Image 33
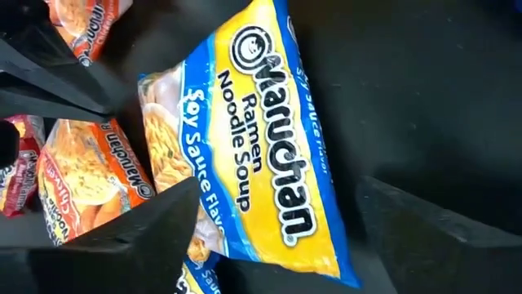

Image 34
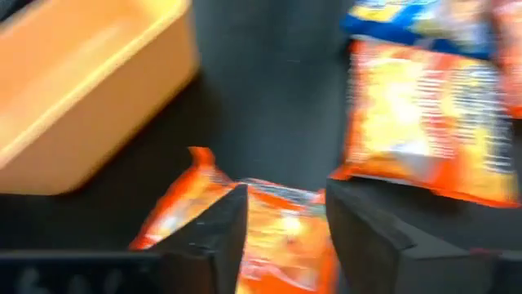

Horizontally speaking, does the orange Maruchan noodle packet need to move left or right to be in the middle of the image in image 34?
Left.
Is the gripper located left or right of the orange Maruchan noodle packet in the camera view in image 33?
Right.
